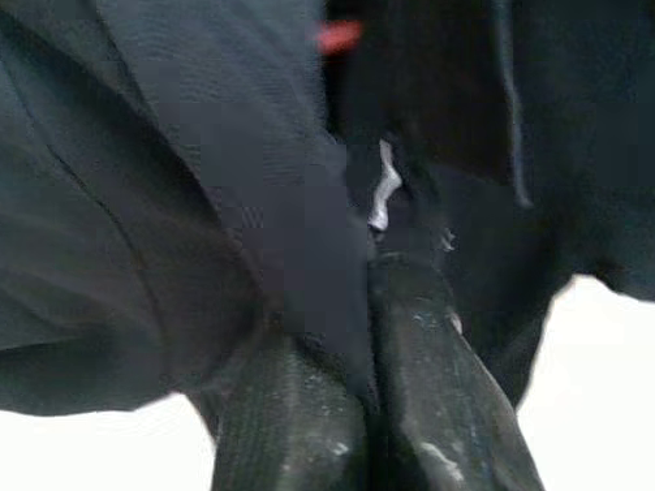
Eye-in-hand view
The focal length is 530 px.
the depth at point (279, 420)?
0.06 m
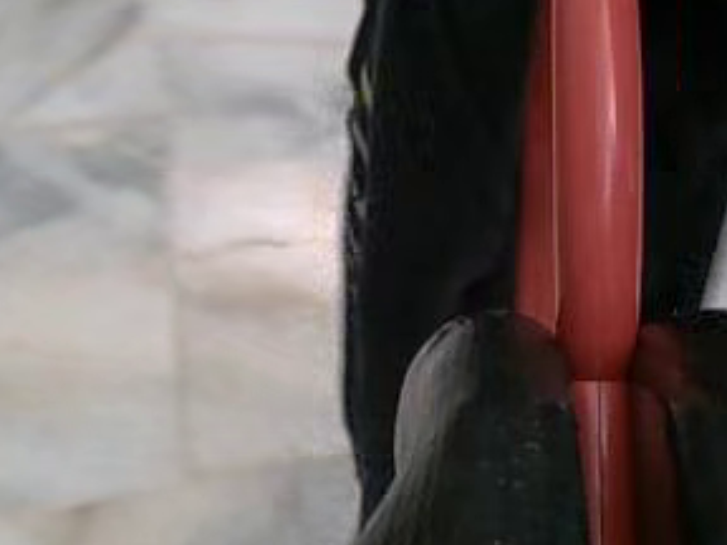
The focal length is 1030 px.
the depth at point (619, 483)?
0.09 m
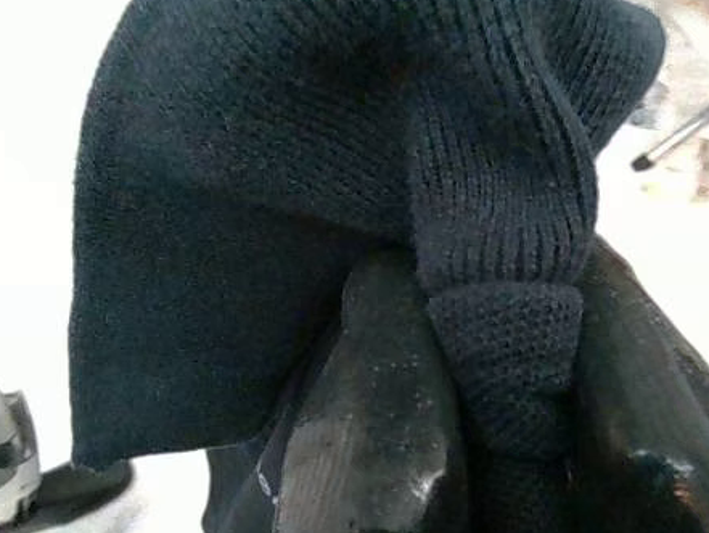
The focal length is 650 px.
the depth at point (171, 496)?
0.75 m
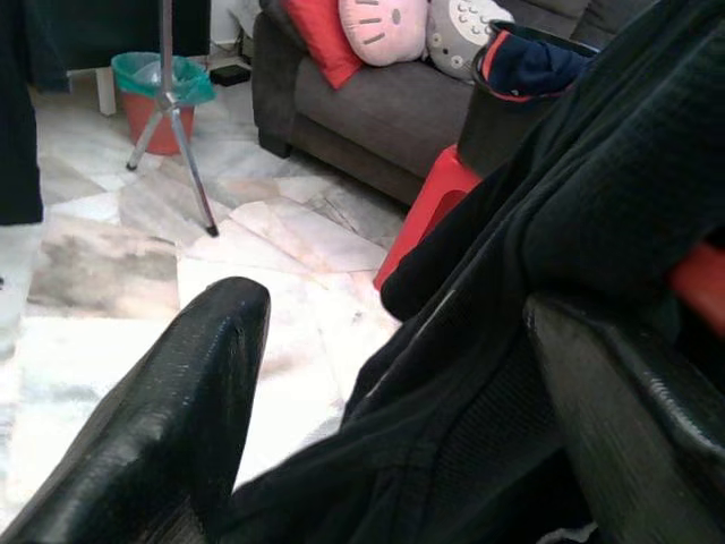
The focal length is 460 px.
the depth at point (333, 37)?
1.37 m
